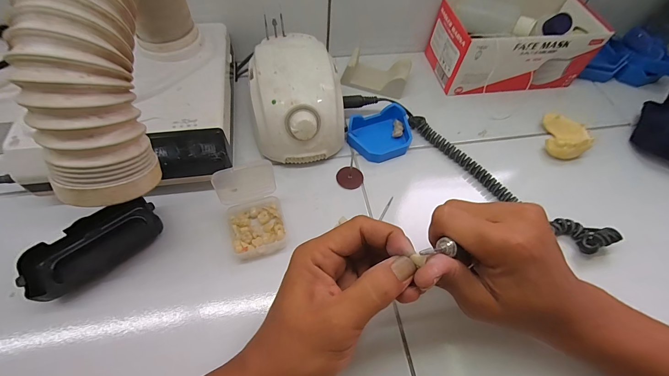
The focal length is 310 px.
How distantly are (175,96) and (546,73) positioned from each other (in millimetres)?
482

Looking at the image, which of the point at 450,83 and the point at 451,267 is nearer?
the point at 451,267

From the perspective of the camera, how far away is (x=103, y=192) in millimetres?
198

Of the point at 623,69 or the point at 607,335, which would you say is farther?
the point at 623,69

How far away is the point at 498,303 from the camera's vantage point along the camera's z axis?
0.22 meters

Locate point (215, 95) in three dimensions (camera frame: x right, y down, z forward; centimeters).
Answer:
(-12.6, -9.8, 32.9)

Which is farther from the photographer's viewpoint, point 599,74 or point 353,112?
point 599,74

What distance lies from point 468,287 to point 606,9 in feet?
2.34

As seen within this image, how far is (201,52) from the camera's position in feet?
1.15

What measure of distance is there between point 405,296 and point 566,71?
1.440 feet

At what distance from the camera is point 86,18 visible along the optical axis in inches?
6.78

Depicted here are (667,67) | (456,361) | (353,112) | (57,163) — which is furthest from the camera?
(667,67)

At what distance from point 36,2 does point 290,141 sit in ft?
0.69

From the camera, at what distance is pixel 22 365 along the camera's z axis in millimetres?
358

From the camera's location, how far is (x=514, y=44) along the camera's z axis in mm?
388

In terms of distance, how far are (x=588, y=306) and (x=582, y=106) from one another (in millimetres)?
370

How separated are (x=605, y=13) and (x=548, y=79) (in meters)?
0.33

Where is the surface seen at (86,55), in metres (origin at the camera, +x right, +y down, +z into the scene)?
(-0.137, -0.073, 0.172)

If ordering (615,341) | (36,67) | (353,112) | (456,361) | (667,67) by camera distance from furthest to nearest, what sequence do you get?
1. (667,67)
2. (353,112)
3. (456,361)
4. (615,341)
5. (36,67)

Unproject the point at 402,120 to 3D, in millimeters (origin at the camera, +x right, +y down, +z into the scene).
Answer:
(87, -86, 400)

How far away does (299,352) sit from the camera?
0.18 meters

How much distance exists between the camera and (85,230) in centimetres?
30.1

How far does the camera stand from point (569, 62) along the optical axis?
43.5 cm
